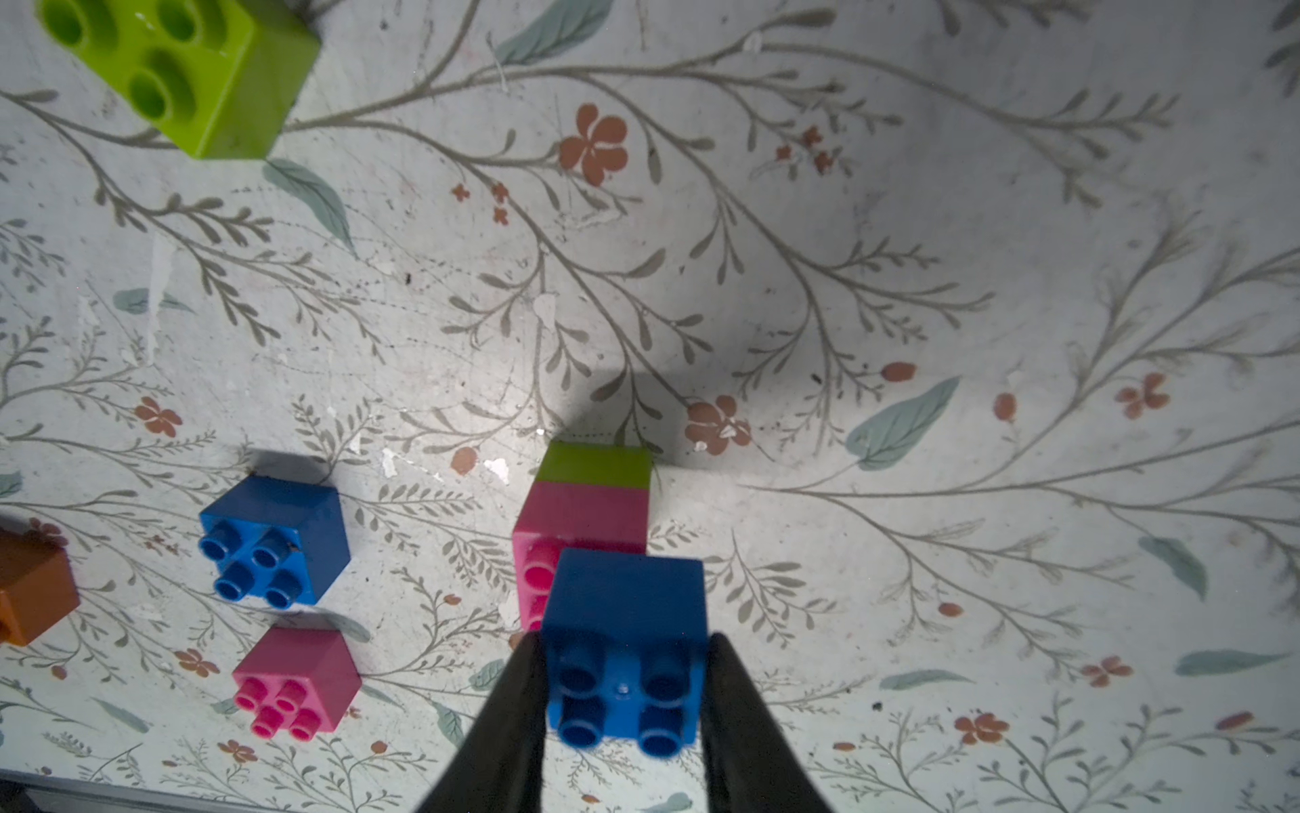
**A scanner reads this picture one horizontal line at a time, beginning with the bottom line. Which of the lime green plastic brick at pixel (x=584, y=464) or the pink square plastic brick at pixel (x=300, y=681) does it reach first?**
the pink square plastic brick

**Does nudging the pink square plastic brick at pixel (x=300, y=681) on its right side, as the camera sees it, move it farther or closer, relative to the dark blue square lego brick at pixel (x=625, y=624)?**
farther

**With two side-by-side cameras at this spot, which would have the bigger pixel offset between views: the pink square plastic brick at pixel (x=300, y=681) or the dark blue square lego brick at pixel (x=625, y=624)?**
the dark blue square lego brick

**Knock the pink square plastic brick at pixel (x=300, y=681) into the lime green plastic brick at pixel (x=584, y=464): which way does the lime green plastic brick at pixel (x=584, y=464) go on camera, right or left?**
right

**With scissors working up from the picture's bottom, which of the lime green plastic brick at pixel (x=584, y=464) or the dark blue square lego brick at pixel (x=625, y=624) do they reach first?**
the dark blue square lego brick

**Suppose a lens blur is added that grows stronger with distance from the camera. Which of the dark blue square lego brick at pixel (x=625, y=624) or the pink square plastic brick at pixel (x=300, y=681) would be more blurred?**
the pink square plastic brick

